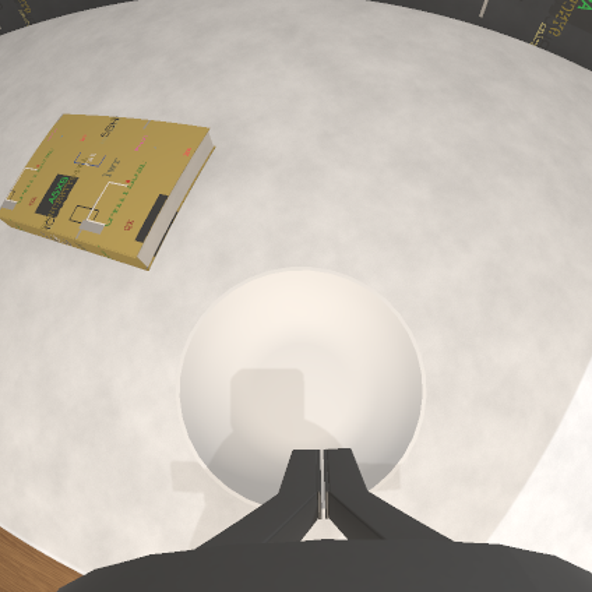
Going by the hand-eye camera, the hand must shift toward the book at (108, 185) up.
Going by the hand-eye camera, the hand must shift toward pixel (542, 333) up.
Going by the hand-eye camera, the hand must shift toward pixel (186, 504) down.
